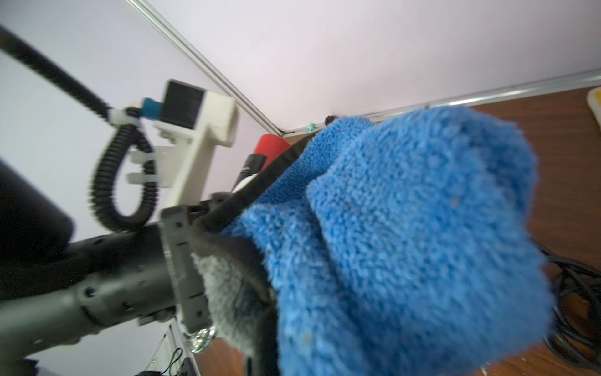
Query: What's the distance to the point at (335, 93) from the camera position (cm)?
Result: I'd say 57.9cm.
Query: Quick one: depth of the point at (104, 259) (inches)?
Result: About 4.8in.
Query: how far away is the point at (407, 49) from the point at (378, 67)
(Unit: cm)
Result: About 6.8cm, straight-line.
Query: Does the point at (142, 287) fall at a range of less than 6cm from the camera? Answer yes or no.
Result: No
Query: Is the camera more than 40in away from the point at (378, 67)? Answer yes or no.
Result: No
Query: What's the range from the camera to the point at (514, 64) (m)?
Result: It's roughly 0.340m from the lens.
